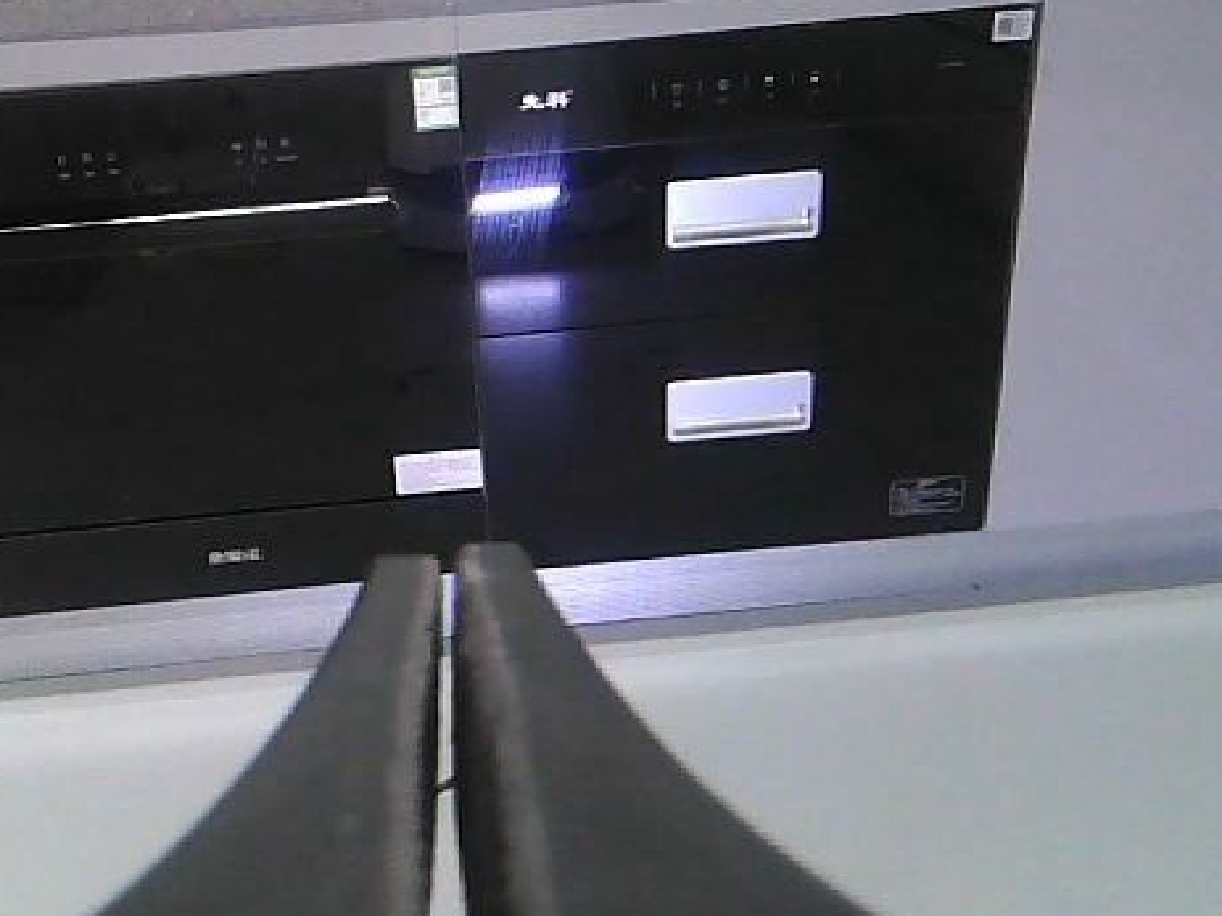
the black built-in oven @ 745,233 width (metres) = 0.58
